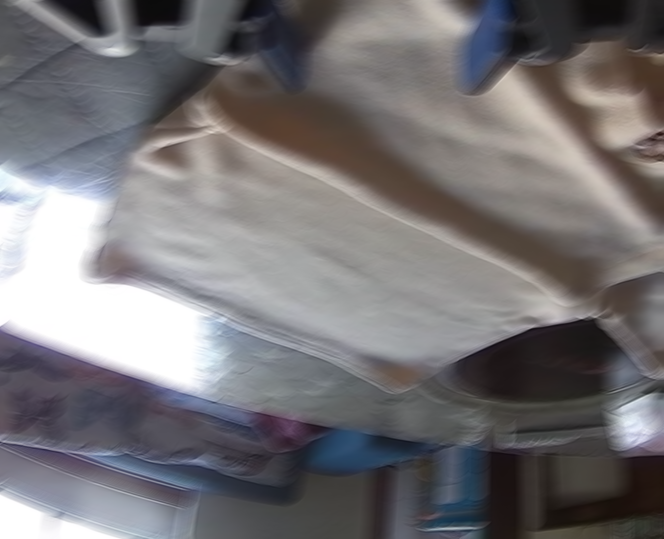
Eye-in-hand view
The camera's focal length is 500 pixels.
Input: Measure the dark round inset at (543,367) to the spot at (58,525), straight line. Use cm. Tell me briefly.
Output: Around 273.6 cm, point to point.
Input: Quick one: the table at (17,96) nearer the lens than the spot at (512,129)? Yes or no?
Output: No.
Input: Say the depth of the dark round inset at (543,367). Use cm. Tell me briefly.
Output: Close to 43.4 cm.
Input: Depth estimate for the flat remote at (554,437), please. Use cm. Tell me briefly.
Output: Somewhere near 62.4 cm.
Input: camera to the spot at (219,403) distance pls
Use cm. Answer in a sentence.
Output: The camera is 161.6 cm from the spot at (219,403).
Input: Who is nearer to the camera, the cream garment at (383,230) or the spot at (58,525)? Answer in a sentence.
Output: I'd say the cream garment at (383,230).
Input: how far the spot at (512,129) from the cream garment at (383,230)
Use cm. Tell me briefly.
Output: 9.4 cm
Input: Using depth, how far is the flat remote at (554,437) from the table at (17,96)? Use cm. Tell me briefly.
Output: Around 70.7 cm.
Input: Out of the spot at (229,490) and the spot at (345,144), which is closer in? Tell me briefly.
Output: Going with the spot at (345,144).
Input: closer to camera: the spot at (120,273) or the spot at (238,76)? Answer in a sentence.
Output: The spot at (238,76) is in front.
